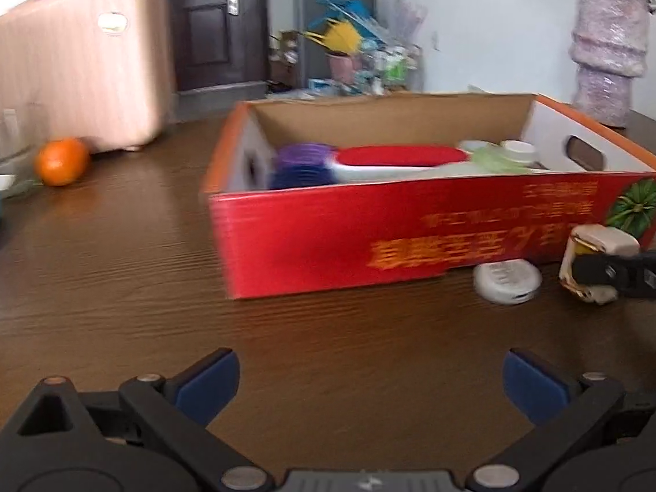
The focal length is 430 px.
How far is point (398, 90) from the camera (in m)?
2.063
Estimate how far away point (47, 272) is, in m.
0.277
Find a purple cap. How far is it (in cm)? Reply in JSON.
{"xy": [293, 156], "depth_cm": 40.5}
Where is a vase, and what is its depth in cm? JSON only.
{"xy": [613, 15], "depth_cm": 52.0}
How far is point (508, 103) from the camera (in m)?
0.451
